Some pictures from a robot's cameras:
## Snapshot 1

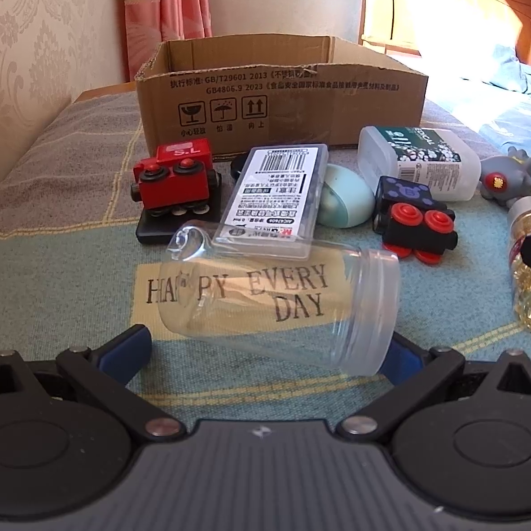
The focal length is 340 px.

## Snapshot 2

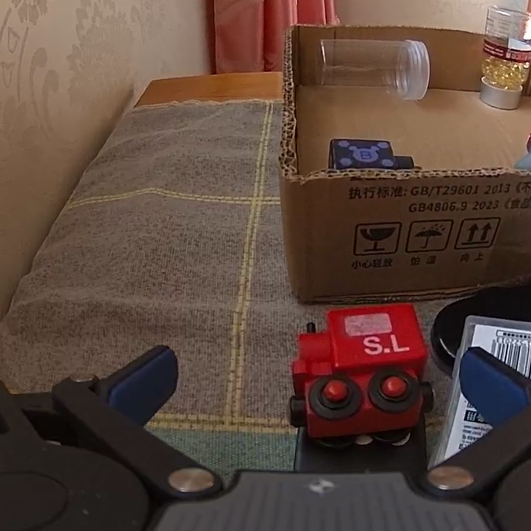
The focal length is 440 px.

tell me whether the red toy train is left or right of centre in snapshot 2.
Right

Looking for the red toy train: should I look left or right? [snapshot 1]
Left

